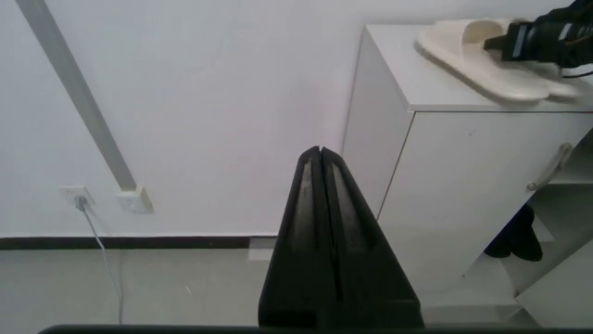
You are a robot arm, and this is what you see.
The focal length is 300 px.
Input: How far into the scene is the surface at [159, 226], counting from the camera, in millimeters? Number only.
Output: 1001
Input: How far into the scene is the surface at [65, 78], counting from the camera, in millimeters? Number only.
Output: 618
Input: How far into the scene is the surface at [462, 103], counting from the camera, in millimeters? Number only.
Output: 364
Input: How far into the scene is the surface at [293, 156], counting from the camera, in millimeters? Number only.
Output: 803
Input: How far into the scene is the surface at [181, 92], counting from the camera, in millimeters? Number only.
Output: 667
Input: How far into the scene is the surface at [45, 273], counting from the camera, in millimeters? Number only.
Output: 1000
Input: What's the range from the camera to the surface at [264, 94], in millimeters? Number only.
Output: 680
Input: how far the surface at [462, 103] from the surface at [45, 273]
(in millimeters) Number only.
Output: 1291
